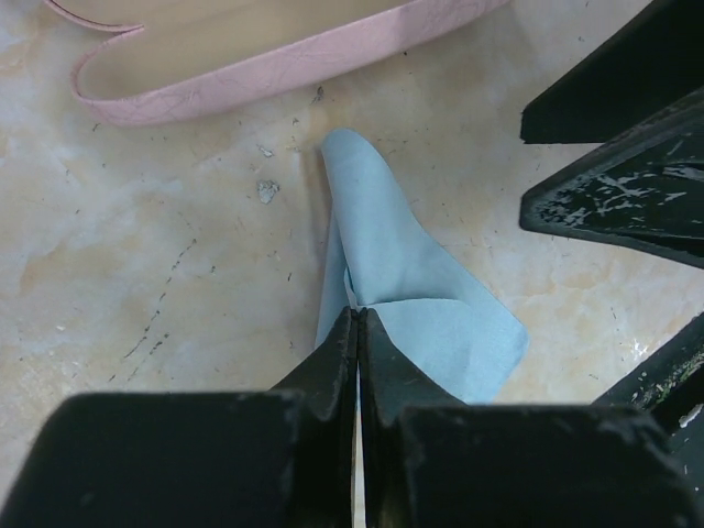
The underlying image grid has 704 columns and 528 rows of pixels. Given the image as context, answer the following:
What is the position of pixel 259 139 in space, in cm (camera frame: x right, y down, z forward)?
(-3.7, -4.8, 16.3)

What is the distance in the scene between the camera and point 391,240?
164mm

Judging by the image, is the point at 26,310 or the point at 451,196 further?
the point at 451,196

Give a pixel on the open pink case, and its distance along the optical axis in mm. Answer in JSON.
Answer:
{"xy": [254, 61], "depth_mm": 111}

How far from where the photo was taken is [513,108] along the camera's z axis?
19.2 centimetres

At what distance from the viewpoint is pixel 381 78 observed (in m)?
0.17

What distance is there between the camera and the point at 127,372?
0.504 feet

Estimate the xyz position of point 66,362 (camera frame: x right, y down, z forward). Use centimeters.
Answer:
(-10.2, 3.4, 14.8)

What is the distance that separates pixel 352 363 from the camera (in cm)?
9.7

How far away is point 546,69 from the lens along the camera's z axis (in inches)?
7.71

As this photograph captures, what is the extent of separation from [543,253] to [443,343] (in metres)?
0.07

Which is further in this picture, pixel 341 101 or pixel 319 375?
pixel 341 101

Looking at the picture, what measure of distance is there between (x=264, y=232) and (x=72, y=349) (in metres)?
0.08

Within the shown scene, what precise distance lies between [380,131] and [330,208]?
3.8 centimetres

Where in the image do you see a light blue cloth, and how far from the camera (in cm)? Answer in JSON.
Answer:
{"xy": [407, 275], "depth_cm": 17.1}

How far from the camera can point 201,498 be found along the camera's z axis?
0.03m

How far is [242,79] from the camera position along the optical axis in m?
0.11

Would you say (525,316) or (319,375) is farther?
(525,316)

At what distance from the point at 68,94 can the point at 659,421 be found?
31.1 cm
